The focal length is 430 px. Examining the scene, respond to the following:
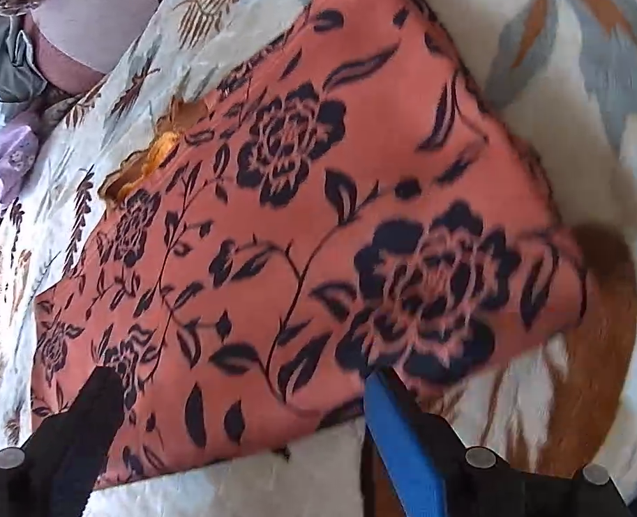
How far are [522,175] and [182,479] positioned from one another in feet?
0.822

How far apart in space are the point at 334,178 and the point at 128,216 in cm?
23.1

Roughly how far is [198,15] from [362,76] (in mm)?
331

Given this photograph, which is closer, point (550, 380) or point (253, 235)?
point (550, 380)

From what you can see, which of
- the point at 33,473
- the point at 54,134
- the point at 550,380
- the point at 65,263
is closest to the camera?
the point at 33,473

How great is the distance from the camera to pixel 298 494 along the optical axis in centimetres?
18.8

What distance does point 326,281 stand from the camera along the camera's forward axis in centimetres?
17.9

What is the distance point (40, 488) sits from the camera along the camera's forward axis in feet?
0.195

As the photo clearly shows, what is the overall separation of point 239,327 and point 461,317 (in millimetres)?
110

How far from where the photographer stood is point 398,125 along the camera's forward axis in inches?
7.02

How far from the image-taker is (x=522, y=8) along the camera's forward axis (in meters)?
0.168

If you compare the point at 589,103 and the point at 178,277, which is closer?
the point at 589,103

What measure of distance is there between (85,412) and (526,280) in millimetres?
125

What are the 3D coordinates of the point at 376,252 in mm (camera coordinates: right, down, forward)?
(23, -2, 169)

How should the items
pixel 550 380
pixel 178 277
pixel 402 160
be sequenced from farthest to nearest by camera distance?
1. pixel 178 277
2. pixel 402 160
3. pixel 550 380

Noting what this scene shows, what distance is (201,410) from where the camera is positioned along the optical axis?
0.199 m

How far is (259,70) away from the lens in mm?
273

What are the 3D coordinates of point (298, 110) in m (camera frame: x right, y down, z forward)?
(-0.009, -0.081, 0.226)

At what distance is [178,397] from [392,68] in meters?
0.203

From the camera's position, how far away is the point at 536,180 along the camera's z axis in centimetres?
12.9

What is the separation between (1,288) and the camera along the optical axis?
0.739 meters

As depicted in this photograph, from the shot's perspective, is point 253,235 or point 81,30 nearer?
point 253,235

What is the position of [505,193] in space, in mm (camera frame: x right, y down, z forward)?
(63, -21, 132)
